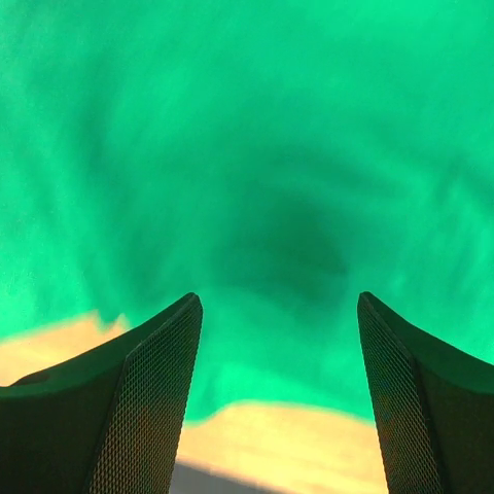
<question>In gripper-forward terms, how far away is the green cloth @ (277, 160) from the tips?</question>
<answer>The along-axis distance from the fingertips to the green cloth @ (277, 160) works out to 3.7 cm.</answer>
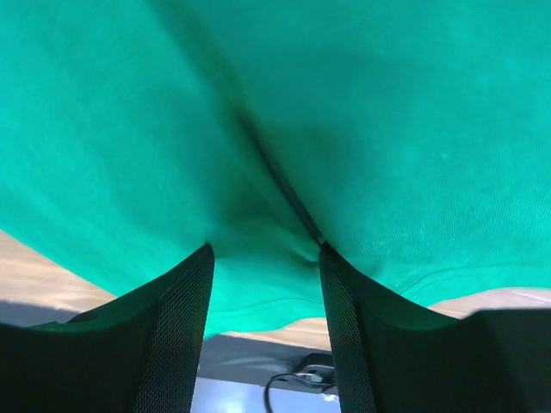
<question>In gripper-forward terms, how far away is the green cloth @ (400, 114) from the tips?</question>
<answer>The along-axis distance from the fingertips to the green cloth @ (400, 114) works out to 0.5 cm.</answer>
